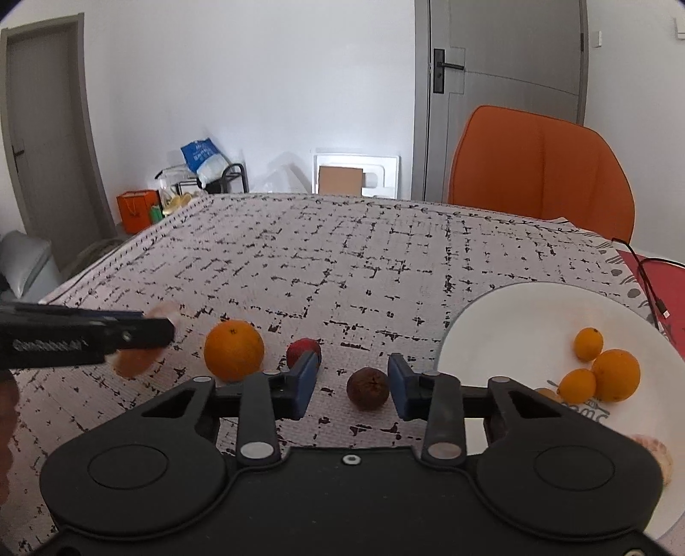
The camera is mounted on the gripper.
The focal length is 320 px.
Straight-line distance, the dark brown fruit at (367,388) to the white plate at (505,338) in cm? No need to be exact. Don't use digits. ten centimetres
Does the orange chair at (540,171) lie farther from the camera than the white plate at (505,338)? yes
Estimate depth: the spot at (203,190). [cm] No need to be exact. Don't use digits. one hundred eighty centimetres
